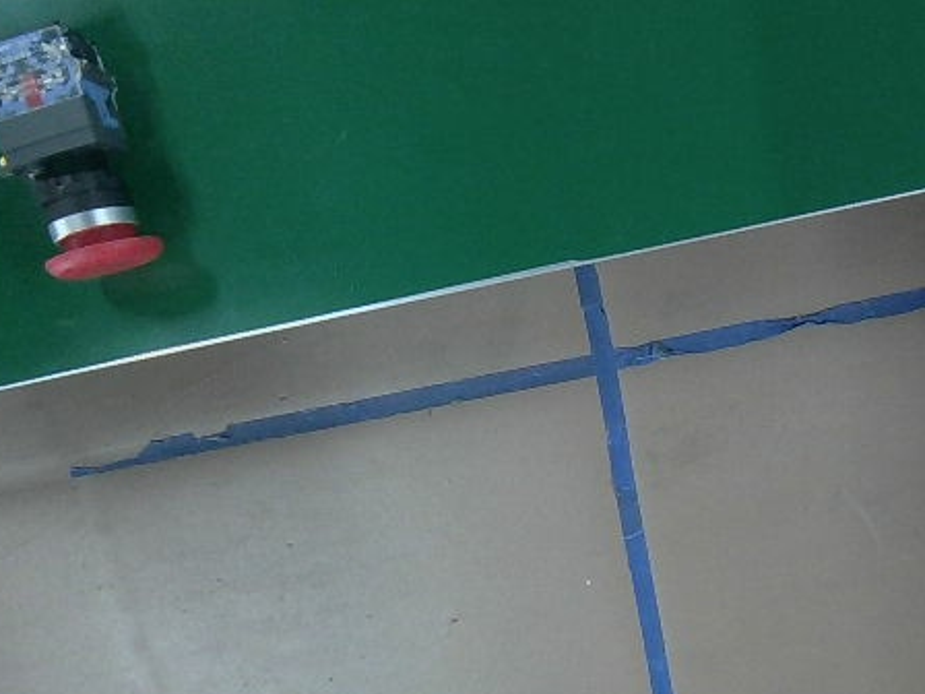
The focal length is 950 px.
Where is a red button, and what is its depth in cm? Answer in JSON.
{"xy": [69, 164], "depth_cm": 32.8}
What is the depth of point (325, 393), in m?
0.43
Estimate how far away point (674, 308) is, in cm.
43.3
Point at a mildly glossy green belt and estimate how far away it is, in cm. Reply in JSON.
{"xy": [626, 87], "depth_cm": 34.6}
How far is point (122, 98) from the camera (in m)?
0.34
